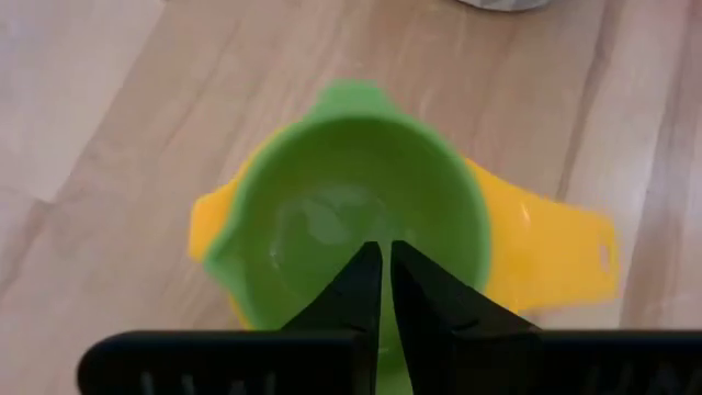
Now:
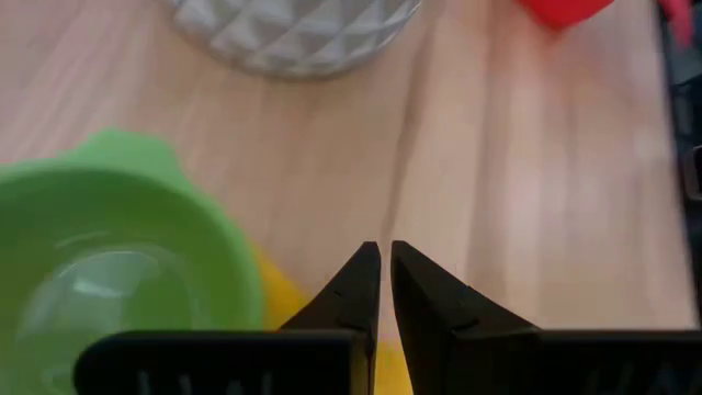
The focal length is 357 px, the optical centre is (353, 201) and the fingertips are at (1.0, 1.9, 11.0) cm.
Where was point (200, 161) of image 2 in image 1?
[413, 96]
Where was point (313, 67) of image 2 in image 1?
[515, 2]
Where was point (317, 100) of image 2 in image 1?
[514, 34]
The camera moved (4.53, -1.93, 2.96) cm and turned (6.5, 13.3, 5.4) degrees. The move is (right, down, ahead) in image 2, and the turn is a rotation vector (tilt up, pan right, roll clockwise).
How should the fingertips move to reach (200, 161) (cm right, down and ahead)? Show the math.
Match in image 1: (413, 96)
Lens distortion: small
Corrected for the turn = (413, 96) rotated by (-6.5, -13.3, -5.4) degrees = (321, 138)
Parallax in x = 321 - 200 = 121 px
Pixels from centre = 321 - 353 = -32 px
Depth = (focal length * move right - pixels from centre * move ahead) / parallax = (357 * 4.53 - (-32) * 2.96) / 121 = (1617.21 - (-94.72)) / 121 = 1711.93 / 121 = 14.1 cm
Right of the camera = (x - centre x) * depth / focal length = (200 - 353) * 14.1 / 357 = -6.0 cm
Down from the camera = (y - centre y) * depth / focal length = (161 - 201) * 14.1 / 357 = -1.6 cm
Offset = (right, down, depth) - fingertips = (-6.0, -1.6, 14.1) - (1.0, 1.9, 11.0) = (-7.0, -3.5, 3.1) cm
Would the fingertips close on that exact spot? no
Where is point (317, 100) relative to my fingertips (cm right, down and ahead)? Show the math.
Match in image 1: (514, 34)
Lens distortion: small
Corrected for the turn = (514, 34) rotated by (-6.5, -13.3, -5.4) degrees = (405, 81)
Parallax in x = 405 - 317 = 88 px
Pixels from centre = 405 - 353 = 52 px
Depth = (focal length * move right - pixels from centre * move ahead) / parallax = (357 * 4.53 - 52 * 2.96) / 88 = (1617.21 - 153.92) / 88 = 1463.29 / 88 = 16.6 cm
Right of the camera = (x - centre x) * depth / focal length = (317 - 353) * 16.6 / 357 = -1.7 cm
Down from the camera = (y - centre y) * depth / focal length = (100 - 201) * 16.6 / 357 = -4.7 cm
Offset = (right, down, depth) - fingertips = (-1.7, -4.7, 16.6) - (1.0, 1.9, 11.0) = (-2.7, -6.6, 5.6) cm
Would the fingertips close on that exact spot? no
